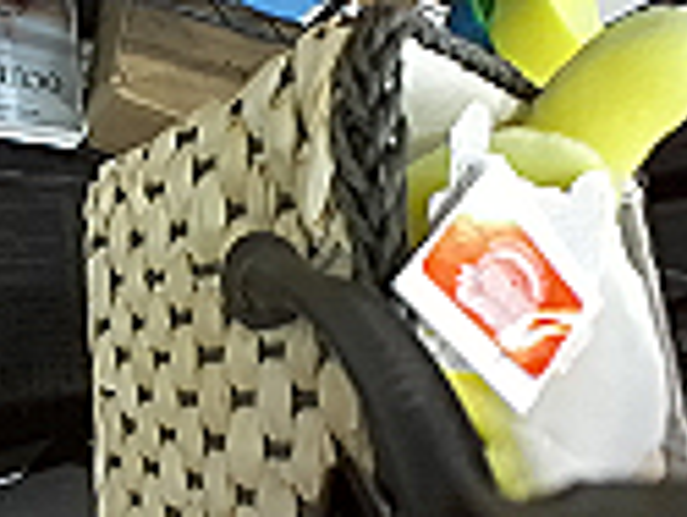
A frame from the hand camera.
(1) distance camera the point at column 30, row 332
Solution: About 744 millimeters.
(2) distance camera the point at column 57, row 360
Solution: About 762 millimeters.
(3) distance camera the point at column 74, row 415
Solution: About 751 millimeters.
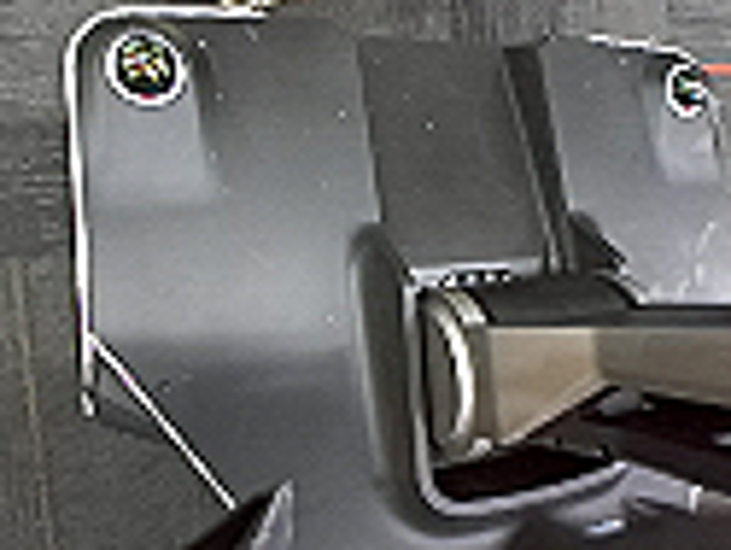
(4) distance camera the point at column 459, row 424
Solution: About 346 millimeters.
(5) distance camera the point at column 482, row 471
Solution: About 460 millimeters.
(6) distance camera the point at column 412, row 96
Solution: About 514 millimeters.
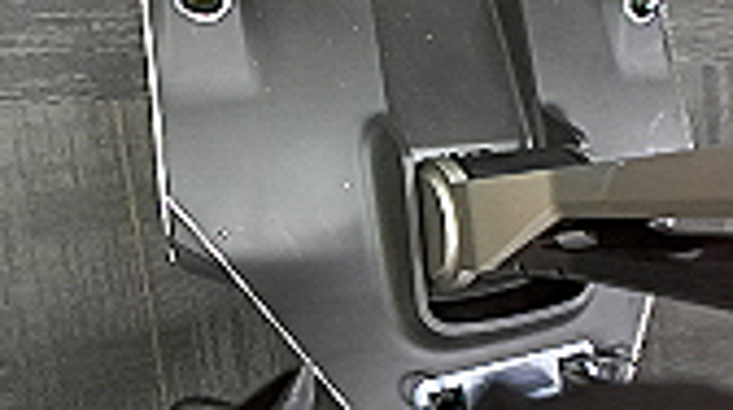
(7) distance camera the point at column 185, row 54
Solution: About 367 millimeters.
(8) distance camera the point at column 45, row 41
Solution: About 590 millimeters.
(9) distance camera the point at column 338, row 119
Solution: About 401 millimeters.
